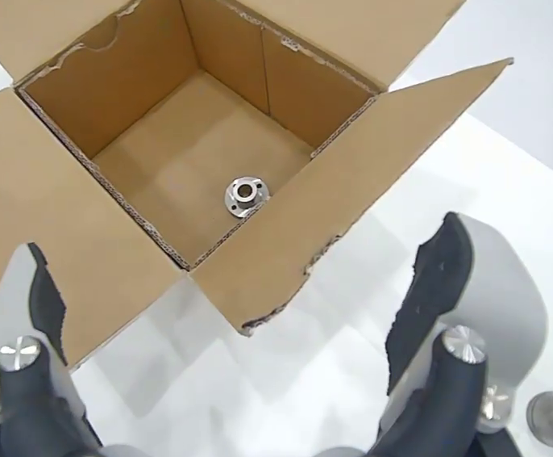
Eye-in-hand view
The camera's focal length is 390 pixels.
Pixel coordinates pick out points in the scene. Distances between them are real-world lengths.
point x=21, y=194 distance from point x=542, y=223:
0.556 metres.
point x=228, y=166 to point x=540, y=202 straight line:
0.388 metres.
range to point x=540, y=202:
0.474 metres.
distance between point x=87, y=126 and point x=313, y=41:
0.314 metres.
